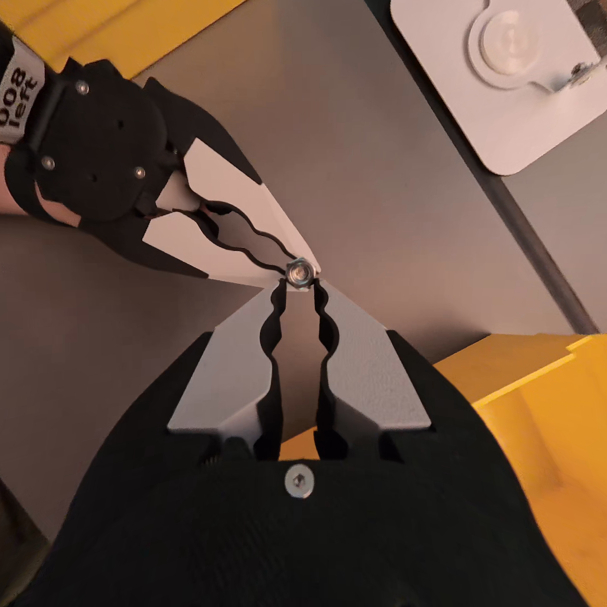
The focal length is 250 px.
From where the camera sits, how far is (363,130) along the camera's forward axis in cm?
26.6

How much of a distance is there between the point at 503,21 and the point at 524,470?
468 mm

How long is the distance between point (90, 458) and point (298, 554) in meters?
0.33

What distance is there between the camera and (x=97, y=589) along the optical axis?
0.125 feet

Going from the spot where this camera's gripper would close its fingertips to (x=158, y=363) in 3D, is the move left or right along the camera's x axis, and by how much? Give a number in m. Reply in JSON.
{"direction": "left", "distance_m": 0.147}

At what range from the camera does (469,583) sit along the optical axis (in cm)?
3.8

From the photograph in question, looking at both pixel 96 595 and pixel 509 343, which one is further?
pixel 509 343

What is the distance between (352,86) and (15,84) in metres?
0.27

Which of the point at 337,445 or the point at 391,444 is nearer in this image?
the point at 391,444

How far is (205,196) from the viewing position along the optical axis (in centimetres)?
14.5

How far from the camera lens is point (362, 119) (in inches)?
10.45

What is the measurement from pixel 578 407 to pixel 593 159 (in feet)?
0.87

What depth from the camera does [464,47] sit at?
265mm

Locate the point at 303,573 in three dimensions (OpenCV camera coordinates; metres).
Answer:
(0.000, 0.042, 0.040)

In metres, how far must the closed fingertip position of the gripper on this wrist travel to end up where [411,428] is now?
0.10

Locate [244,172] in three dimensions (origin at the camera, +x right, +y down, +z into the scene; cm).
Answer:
(-3.3, -7.5, 14.5)

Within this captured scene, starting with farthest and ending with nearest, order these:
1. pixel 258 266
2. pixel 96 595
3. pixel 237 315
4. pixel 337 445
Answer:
1. pixel 337 445
2. pixel 258 266
3. pixel 237 315
4. pixel 96 595

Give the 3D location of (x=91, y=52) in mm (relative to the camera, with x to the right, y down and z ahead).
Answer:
(-177, -209, 212)

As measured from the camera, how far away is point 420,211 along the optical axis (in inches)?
10.65

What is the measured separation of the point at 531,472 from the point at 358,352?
1.127 feet

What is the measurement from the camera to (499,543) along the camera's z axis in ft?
0.14

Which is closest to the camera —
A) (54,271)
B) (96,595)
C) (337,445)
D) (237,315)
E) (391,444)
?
(96,595)

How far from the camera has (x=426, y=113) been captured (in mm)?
268

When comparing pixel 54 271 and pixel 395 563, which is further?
pixel 54 271

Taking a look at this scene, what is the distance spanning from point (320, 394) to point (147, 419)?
47 millimetres

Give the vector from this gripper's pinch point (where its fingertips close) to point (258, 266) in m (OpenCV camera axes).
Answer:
(-0.026, -0.010, 0.004)

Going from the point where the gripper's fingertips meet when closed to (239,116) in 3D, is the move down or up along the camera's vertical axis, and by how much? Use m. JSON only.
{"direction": "up", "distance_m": 0.177}
